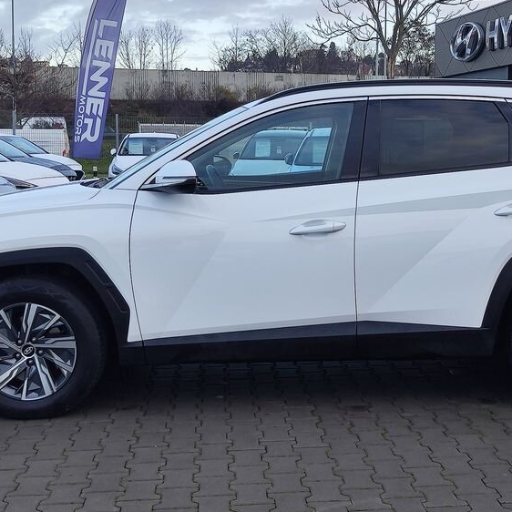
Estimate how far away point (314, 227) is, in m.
2.87
